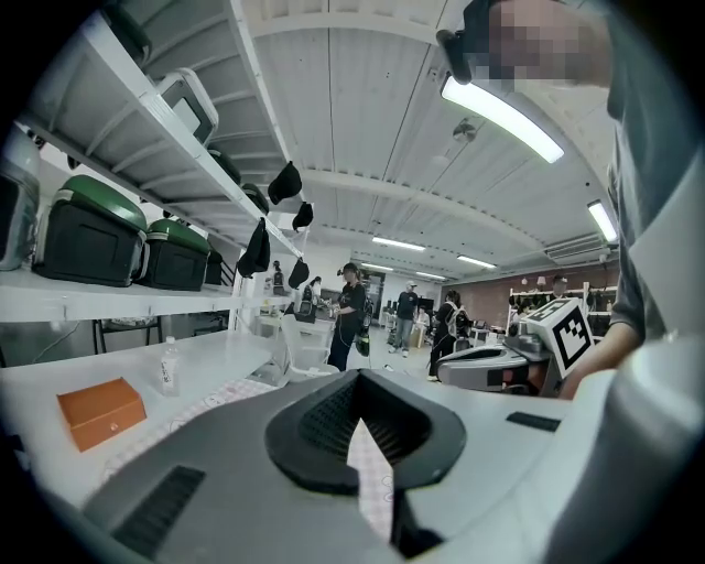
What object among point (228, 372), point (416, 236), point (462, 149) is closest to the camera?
point (228, 372)

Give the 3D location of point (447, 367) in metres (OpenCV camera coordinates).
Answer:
(0.102, 0.091, 0.157)

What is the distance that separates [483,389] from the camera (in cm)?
12.6

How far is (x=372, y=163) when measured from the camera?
1903 mm

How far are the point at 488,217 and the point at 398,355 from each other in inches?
127.64

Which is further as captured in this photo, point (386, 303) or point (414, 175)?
point (386, 303)

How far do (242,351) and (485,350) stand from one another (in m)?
1.311

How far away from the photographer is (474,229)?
2810mm

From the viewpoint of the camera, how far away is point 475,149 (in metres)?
1.242

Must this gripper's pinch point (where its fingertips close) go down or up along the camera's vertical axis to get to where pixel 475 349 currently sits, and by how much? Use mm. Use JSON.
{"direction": "down", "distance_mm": 43}

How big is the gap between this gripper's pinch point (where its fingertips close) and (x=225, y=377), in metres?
0.884

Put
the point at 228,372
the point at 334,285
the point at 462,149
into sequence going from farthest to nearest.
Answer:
the point at 334,285 > the point at 462,149 > the point at 228,372

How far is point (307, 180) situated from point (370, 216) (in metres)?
1.532

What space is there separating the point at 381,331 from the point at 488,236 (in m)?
3.546

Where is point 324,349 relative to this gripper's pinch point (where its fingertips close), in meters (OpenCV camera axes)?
(-0.310, 0.598, 1.470)

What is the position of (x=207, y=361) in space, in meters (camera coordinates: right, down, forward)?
(-0.805, 0.424, 0.683)

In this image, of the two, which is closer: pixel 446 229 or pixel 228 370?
pixel 228 370

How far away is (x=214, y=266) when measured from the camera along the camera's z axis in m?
1.880

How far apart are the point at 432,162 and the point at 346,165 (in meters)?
1.138

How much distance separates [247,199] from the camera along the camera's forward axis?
577 millimetres

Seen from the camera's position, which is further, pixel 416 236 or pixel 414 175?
pixel 416 236

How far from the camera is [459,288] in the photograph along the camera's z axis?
198.74 inches

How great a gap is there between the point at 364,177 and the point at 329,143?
710 millimetres

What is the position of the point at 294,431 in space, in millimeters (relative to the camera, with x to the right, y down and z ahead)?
(-21, 51, 45)

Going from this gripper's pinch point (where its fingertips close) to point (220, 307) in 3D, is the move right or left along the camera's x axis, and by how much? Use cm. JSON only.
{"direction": "left", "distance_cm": 52.5}

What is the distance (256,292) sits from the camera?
1591 millimetres

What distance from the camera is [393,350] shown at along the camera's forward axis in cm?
362.7
